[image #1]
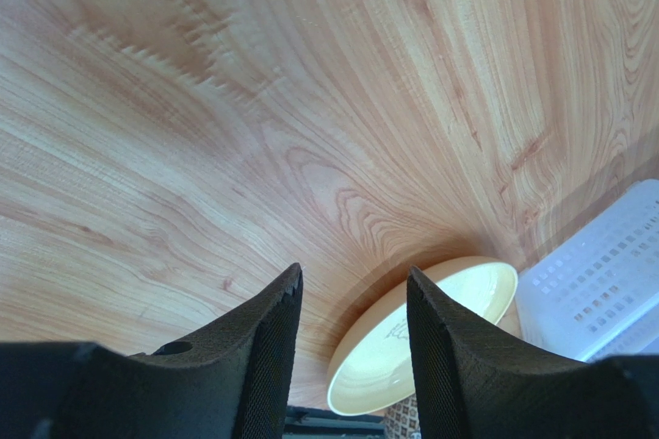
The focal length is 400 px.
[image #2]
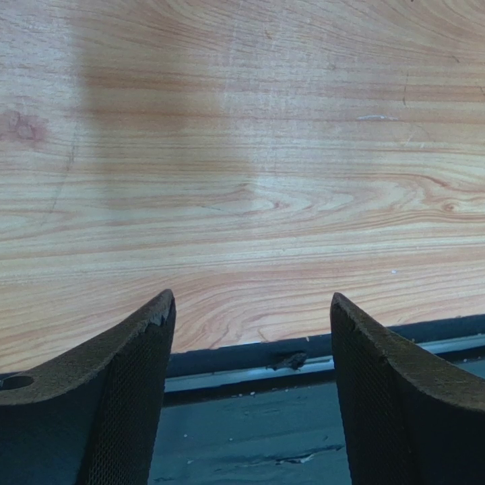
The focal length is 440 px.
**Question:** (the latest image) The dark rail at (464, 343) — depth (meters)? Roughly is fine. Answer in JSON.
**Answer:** {"value_m": 0.28}

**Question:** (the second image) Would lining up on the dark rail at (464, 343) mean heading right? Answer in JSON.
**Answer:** {"value": true}

